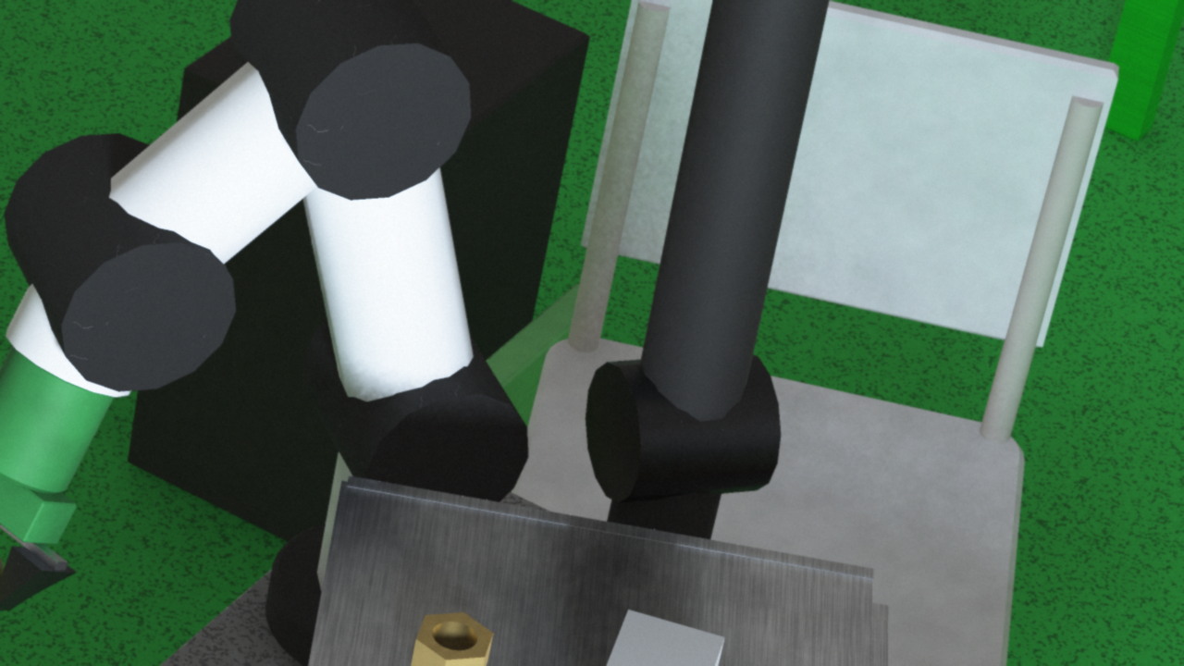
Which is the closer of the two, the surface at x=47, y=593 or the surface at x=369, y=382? The surface at x=369, y=382.
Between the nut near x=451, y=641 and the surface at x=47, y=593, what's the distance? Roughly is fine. Around 6 feet.
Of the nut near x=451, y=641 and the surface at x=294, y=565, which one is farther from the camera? The surface at x=294, y=565.
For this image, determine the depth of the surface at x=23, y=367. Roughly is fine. Around 9 feet.
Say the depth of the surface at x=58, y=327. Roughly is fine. Around 9 feet.
